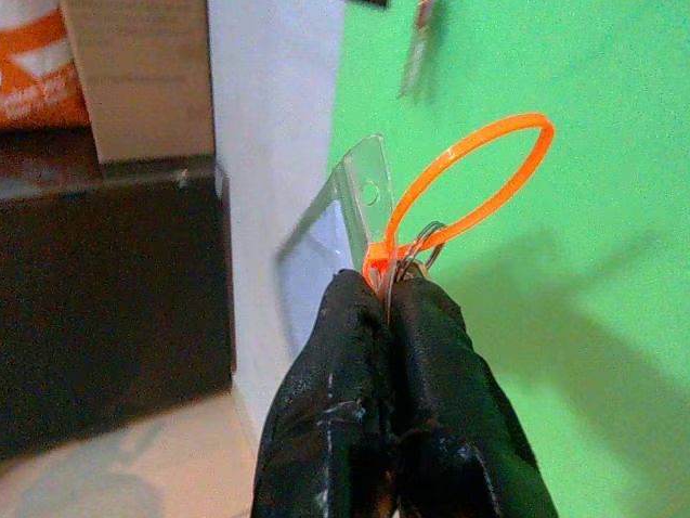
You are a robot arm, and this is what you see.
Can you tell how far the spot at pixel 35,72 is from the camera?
It's 62.8cm away.
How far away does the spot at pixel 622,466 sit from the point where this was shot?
Estimated at 18.1cm.
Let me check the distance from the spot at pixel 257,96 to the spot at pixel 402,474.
I'd say 44.9cm.
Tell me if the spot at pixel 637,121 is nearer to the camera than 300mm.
yes
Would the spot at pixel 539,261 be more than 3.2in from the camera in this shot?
yes
